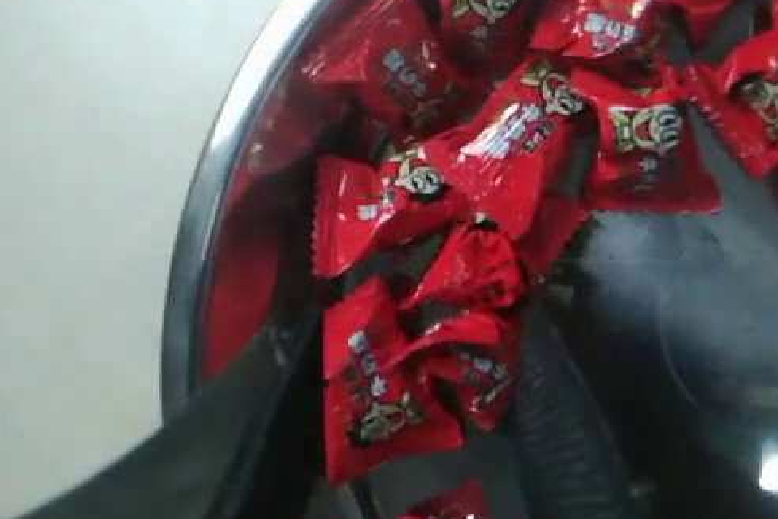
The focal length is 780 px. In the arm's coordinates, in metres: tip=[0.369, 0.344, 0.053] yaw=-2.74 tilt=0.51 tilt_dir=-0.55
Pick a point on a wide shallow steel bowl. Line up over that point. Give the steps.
Wide shallow steel bowl: at (244, 102)
Where the gripper would land: (488, 315)
Offset right in the image ≈ -0.050 m
Offset up in the image ≈ 0.044 m
Image right, in the arm's axes = (cos(yaw), sin(yaw)) = (cos(-2.74), sin(-2.74)) = (-0.920, -0.391)
Image up, in the arm's axes = (-sin(yaw), cos(yaw)) = (0.391, -0.920)
Move = offset right × image right + offset up × image up = -0.050 × (-0.920, -0.391) + 0.044 × (0.391, -0.920) = (0.063, -0.021) m
Goal = tip + move = (0.369, 0.344) + (0.063, -0.021) = (0.432, 0.323) m
Distance to move = √(0.063² + (-0.021)²) = 0.066 m
Lined up before the move (within 0.02 m)? 0.066 ≥ 0.02, so no
